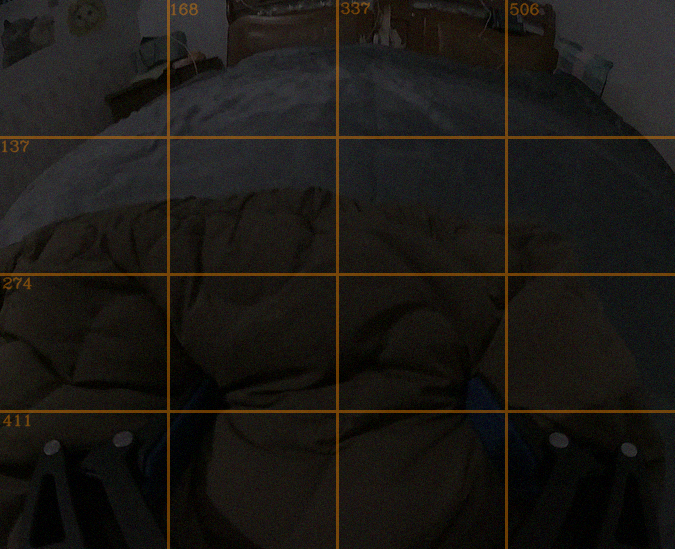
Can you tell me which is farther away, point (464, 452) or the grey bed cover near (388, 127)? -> The grey bed cover near (388, 127)
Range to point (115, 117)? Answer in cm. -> ~137.8 cm
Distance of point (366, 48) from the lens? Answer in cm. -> ~112.1 cm
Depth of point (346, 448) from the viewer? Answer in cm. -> ~8.3 cm
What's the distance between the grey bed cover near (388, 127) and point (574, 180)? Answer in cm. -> ~34.1 cm
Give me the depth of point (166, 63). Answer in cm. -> ~123.4 cm
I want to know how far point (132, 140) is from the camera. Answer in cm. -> ~55.2 cm
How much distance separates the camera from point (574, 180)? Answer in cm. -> ~35.9 cm
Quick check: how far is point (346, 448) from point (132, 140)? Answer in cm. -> ~79.3 cm
